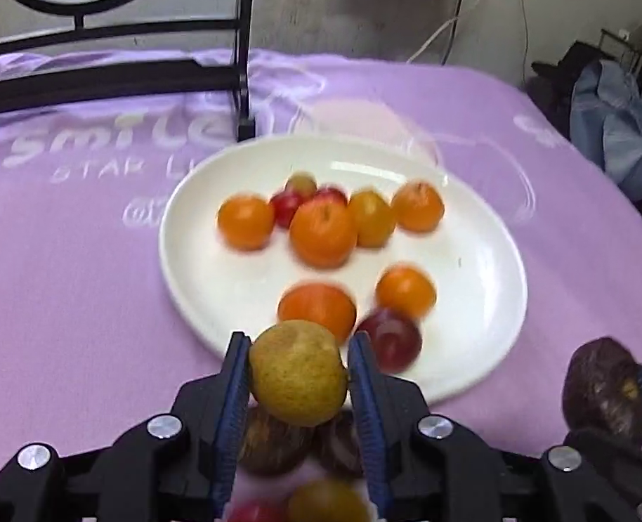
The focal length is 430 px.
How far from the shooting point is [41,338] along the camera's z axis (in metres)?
0.224

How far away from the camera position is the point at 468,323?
28.3 cm

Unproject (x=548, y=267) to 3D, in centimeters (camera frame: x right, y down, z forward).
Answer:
(19.7, 0.7, 33.9)

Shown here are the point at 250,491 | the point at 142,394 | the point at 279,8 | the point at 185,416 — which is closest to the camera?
the point at 185,416

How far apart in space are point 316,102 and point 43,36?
31.0cm

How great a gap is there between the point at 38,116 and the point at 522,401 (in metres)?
0.531

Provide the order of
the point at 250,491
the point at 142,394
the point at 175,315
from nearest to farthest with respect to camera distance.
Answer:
the point at 250,491
the point at 142,394
the point at 175,315

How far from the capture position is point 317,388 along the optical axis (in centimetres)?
10.5

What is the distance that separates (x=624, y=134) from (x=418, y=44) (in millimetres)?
619

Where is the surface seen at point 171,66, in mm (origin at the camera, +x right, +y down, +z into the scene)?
(-155, -203, 400)

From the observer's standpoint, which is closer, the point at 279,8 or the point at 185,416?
the point at 185,416

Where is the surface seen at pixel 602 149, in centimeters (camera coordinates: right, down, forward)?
(71.3, -26.9, 89.5)

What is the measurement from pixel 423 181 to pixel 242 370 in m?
0.270

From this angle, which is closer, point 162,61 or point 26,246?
point 26,246

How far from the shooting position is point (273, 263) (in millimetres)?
298

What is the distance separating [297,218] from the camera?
284mm

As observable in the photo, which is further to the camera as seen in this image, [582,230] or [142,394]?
[582,230]

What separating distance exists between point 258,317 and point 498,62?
1260mm

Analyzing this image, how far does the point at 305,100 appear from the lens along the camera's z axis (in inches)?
18.44

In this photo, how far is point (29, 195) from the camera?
304 mm

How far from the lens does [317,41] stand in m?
1.032

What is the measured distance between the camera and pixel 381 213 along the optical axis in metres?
0.305

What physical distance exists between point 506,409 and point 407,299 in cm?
9.7
